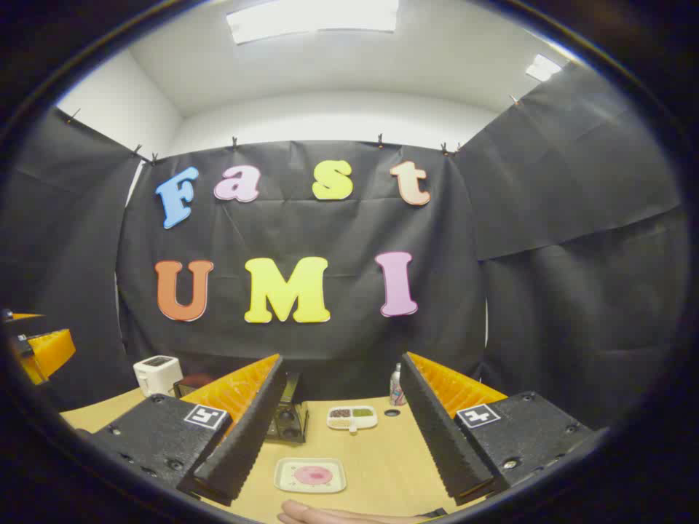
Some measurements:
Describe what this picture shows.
A two-jawed gripper reaches over a light wooden table with a few dishes and other items on it, in front of black curtains decorated with large colourful letters.
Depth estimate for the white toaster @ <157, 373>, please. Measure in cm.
About 53.0 cm
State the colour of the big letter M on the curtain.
The letter M is yellow.
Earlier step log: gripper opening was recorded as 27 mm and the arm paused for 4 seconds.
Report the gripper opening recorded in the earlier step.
The recorded gripper opening was 27 mm.
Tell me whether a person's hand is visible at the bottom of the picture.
Yes, partly in view.
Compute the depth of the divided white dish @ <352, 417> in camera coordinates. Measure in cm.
About 60.0 cm
